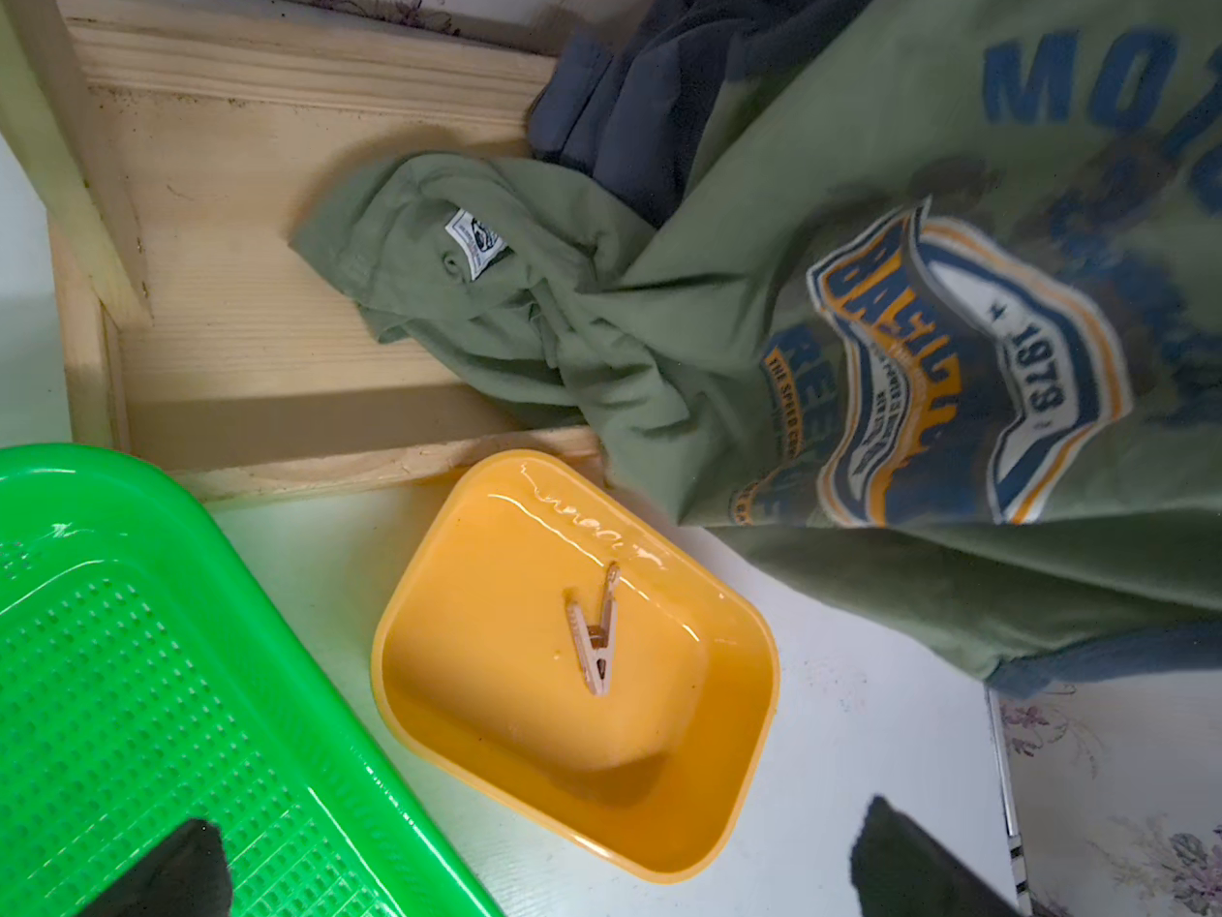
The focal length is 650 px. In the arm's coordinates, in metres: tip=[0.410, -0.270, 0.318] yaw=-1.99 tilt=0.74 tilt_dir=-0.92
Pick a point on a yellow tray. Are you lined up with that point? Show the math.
Yellow tray: pixel (626, 770)
Where the gripper would land, going straight down: (336, 663)
Gap right in the image ~ 0.188 m
Gap up in the image ~ -0.073 m
Image right, in the arm's axes = (cos(yaw), sin(yaw)) = (cos(-1.99), sin(-1.99)) = (-0.407, -0.913)
Image up, in the arm's axes = (-sin(yaw), cos(yaw)) = (0.913, -0.407)
Move = gap right * image right + gap up * image up = 0.188 * (-0.407, -0.913) + (-0.073) * (0.913, -0.407) = (-0.143, -0.142) m
New position = tip + move = (0.410, -0.270) + (-0.143, -0.142) = (0.267, -0.412) m
Distance to move = sqrt((-0.143)**2 + (-0.142)**2) = 0.202 m
Lined up (within 0.02 m)? 0.202 >= 0.02, so no
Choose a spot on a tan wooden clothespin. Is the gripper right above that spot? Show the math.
Tan wooden clothespin: pixel (593, 641)
Where the gripper would land, going straight down: (336, 663)
Gap right in the image ~ 0.163 m
Gap up in the image ~ 0.007 m
Image right, in the arm's axes = (cos(yaw), sin(yaw)) = (cos(-1.99), sin(-1.99)) = (-0.407, -0.913)
Image up, in the arm's axes = (-sin(yaw), cos(yaw)) = (0.913, -0.407)
Move = gap right * image right + gap up * image up = 0.163 * (-0.407, -0.913) + 0.007 * (0.913, -0.407) = (-0.060, -0.152) m
New position = tip + move = (0.410, -0.270) + (-0.060, -0.152) = (0.350, -0.422) m
Distance to move = sqrt((-0.060)**2 + (-0.152)**2) = 0.163 m
Lined up (within 0.02 m)? 0.163 >= 0.02, so no
